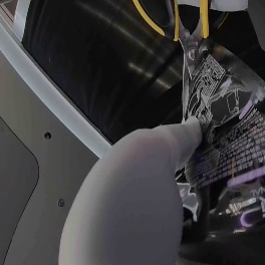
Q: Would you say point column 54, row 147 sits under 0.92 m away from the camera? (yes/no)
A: no
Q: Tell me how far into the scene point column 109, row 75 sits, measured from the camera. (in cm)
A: About 126.1 cm from the camera.
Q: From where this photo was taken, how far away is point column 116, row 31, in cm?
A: Point column 116, row 31 sits about 104.4 cm away.
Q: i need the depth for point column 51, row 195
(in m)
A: Around 1.118 m.
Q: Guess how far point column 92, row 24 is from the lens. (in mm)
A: 1053 mm, roughly.
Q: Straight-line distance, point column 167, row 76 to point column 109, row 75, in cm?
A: Roughly 52.3 cm.
